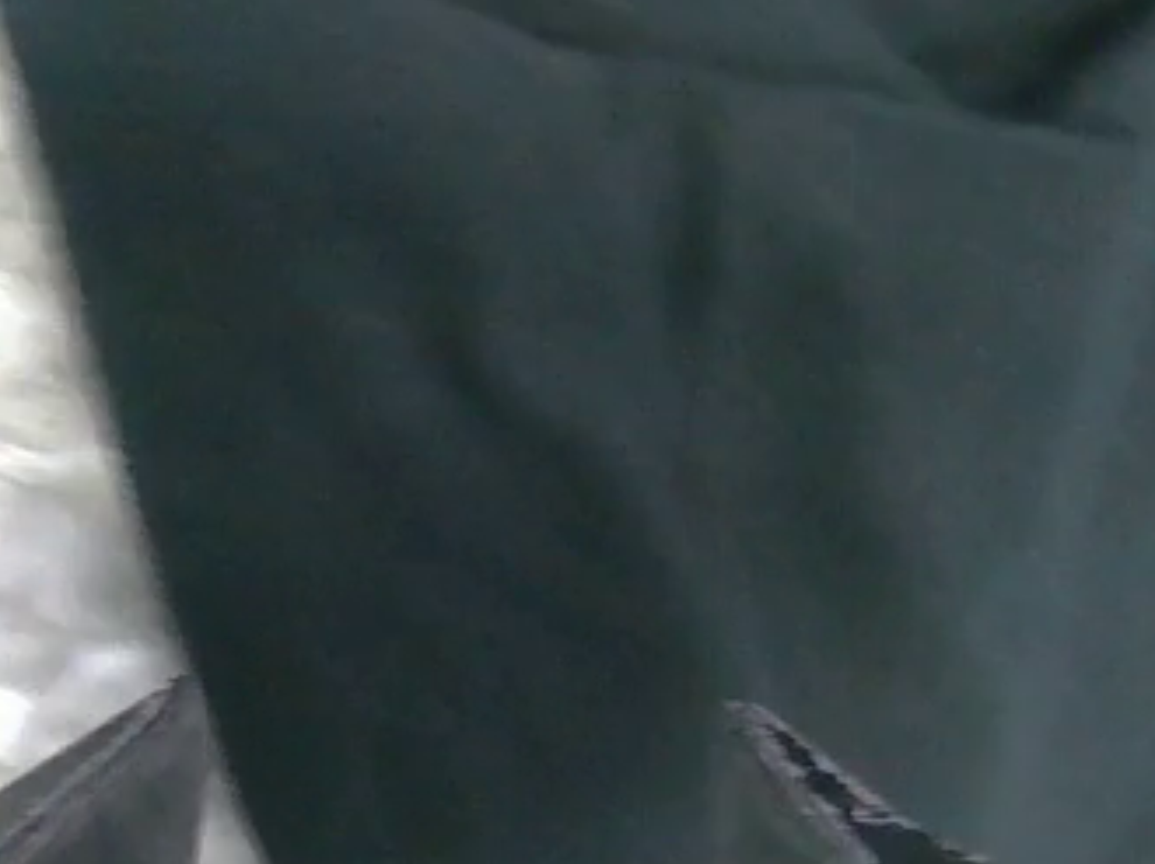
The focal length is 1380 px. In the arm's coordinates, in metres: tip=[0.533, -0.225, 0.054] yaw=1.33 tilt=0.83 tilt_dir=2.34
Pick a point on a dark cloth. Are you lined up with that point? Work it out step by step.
Dark cloth: pixel (799, 215)
Where the gripper would land if it went straight down: (340, 658)
Gap right in the picture ≈ 0.067 m
Gap up in the picture ≈ 0.058 m
Picture right, in the arm's axes = (cos(yaw), sin(yaw)) = (cos(1.33), sin(1.33)) = (0.238, 0.971)
Picture up, in the arm's axes = (-sin(yaw), cos(yaw)) = (-0.971, 0.238)
Move = gap right × picture right + gap up × picture up = 0.067 × (0.238, 0.971) + 0.058 × (-0.971, 0.238) = (-0.040, 0.079) m
Goal = tip + move = (0.533, -0.225) + (-0.040, 0.079) = (0.493, -0.146) m
Distance to move = √((-0.040)² + 0.079²) = 0.089 m
Lined up (within 0.02 m)? 0.089 ≥ 0.02, so no
